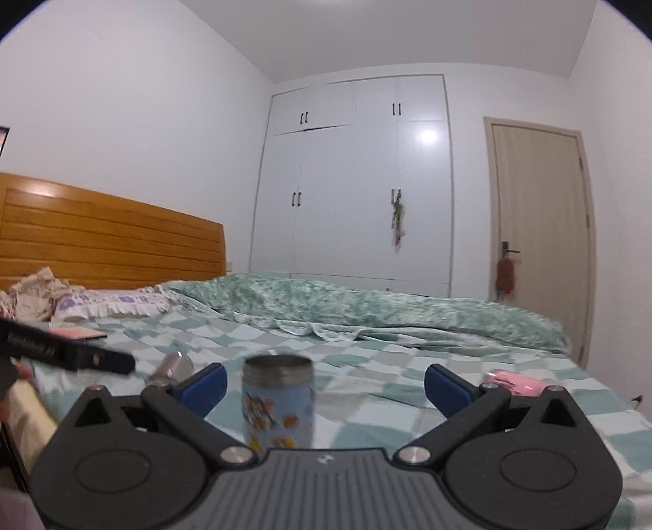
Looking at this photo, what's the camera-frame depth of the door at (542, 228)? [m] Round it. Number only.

1.8

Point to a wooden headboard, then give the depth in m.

(110, 241), 1.3 m

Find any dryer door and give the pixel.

not in this picture

